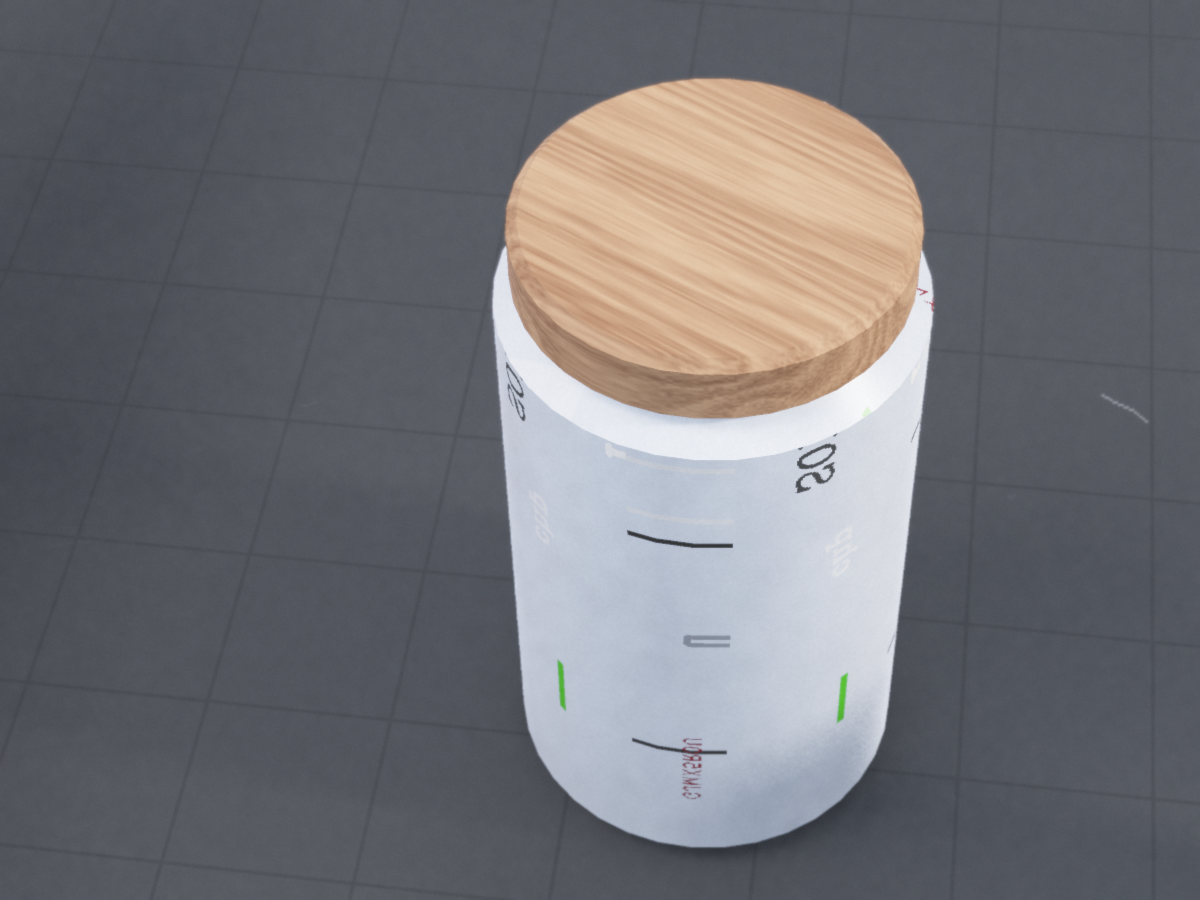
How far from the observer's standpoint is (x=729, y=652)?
46.6 cm

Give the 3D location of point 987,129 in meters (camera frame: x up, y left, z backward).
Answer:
(0.084, -0.102, -0.664)

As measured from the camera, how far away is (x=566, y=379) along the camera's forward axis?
1.412ft

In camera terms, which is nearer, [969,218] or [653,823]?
[653,823]

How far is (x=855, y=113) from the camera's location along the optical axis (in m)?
0.669

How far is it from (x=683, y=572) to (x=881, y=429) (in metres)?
0.044

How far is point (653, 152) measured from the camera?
1.453 ft

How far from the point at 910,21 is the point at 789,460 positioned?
0.972ft

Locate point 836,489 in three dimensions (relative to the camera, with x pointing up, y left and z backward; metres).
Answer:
(-0.007, -0.041, -0.439)

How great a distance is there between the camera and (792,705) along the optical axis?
48.4 centimetres

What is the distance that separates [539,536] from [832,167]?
87 millimetres

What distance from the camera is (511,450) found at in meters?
0.462

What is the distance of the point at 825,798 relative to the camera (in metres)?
0.519

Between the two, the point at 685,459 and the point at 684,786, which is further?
the point at 684,786

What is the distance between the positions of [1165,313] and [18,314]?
0.284 meters

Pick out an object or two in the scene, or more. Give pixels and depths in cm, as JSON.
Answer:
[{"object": "jar", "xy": [710, 451], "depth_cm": 42.3}]

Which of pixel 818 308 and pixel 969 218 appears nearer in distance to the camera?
pixel 818 308

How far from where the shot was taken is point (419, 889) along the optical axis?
0.520m
